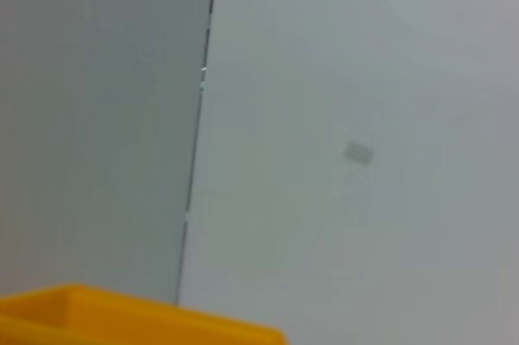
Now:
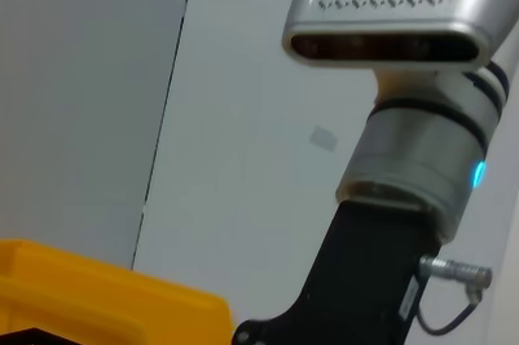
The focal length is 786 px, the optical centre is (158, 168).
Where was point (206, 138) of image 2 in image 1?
[240, 161]
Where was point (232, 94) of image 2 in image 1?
[262, 115]
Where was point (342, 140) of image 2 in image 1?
[377, 151]
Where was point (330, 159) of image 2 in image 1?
[367, 172]
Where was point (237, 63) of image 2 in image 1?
[265, 84]
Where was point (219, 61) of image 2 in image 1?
[246, 83]
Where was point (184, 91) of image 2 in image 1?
[214, 115]
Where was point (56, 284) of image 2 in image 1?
[112, 327]
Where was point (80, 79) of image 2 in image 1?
[114, 117]
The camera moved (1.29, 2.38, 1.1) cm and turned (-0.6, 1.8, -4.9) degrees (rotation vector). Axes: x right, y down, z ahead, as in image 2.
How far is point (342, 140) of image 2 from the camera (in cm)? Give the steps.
In image 1: (377, 151)
Lens distortion: small
Without the rotation = (377, 151) rotated by (0.6, -1.8, 4.9) degrees = (352, 161)
Disparity in y = 161 - 140 = 21 px
Pixels from centre = 161 - 168 = -7 px
Depth = (focal length × move down - pixels from centre × move ahead) / disparity = (786 × 2.38 - (-7) × 1.1) / 21 = (1870.68 - (-7.7)) / 21 = 1878.38 / 21 = 89.4 cm
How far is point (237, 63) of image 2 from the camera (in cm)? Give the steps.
In image 1: (265, 84)
Lens distortion: small
Without the rotation = (265, 84) rotated by (0.6, -1.8, 4.9) degrees = (247, 84)
Disparity in y = 84 - 63 = 21 px
Pixels from centre = 84 - 168 = -84 px
Depth = (focal length × move down - pixels from centre × move ahead) / disparity = (786 × 2.38 - (-84) × 1.1) / 21 = (1870.68 - (-92.4)) / 21 = 1963.08 / 21 = 93.5 cm
